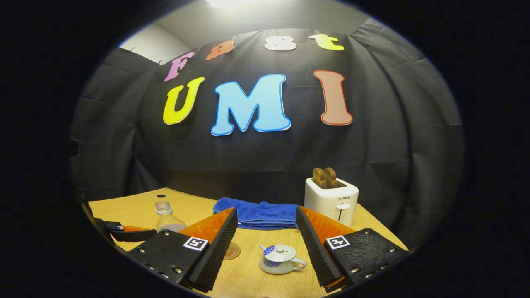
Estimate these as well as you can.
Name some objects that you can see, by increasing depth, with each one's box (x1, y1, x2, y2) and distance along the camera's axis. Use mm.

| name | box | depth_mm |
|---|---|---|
| clear plastic bottle | [155, 201, 187, 232] | 130 |
| white toaster | [304, 178, 359, 227] | 267 |
| blue towel | [213, 197, 298, 230] | 406 |
| brown letter I | [313, 70, 353, 125] | 494 |
| blue letter M | [211, 74, 291, 136] | 525 |
| yellow letter U | [163, 77, 205, 125] | 583 |

